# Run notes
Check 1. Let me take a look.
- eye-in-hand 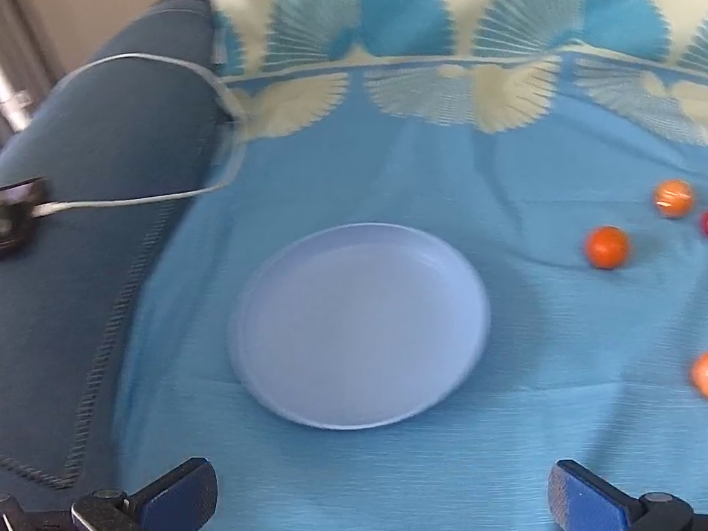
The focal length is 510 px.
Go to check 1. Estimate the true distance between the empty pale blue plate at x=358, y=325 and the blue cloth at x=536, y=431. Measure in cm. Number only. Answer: 16.3
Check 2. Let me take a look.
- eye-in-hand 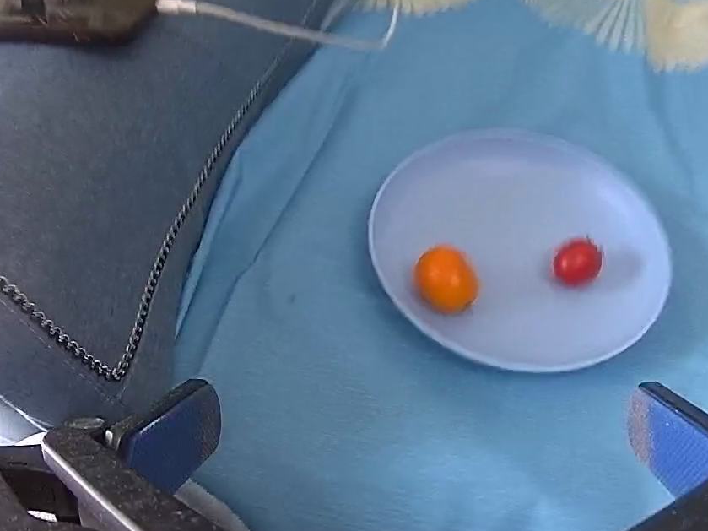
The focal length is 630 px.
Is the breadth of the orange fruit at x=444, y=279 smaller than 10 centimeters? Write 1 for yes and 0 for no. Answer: 1
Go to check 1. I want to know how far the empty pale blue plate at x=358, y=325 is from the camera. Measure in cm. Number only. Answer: 41.0
